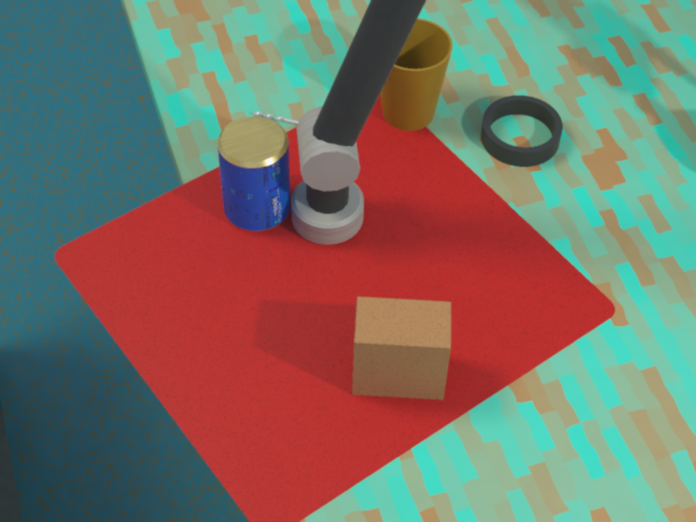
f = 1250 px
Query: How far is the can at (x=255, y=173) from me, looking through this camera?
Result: The camera is 1.29 metres from the can at (x=255, y=173).
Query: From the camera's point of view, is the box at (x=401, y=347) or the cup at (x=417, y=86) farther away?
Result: The cup is farther.
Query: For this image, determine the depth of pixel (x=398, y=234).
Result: It's about 1.37 metres away.
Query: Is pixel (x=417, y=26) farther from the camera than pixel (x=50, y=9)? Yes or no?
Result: No.
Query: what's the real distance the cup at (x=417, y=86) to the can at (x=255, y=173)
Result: Best guess: 0.23 metres.
